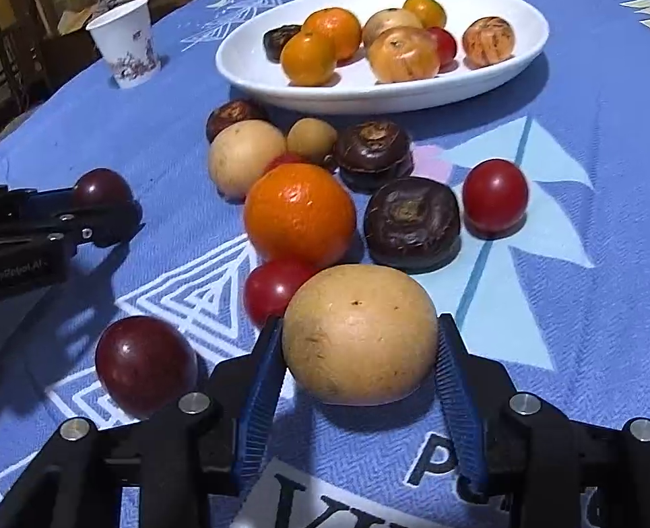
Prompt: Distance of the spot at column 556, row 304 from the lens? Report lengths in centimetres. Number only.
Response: 14

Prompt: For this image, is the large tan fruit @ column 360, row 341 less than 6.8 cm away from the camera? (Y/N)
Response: N

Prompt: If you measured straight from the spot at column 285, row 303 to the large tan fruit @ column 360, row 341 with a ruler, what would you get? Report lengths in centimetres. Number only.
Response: 4

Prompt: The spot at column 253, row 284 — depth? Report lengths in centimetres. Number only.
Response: 15

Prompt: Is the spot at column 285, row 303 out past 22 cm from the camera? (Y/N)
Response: N

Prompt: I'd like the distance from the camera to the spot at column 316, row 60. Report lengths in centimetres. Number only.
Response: 25

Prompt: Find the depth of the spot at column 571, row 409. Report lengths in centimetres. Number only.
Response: 12

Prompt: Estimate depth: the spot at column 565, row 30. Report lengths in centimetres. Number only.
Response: 29

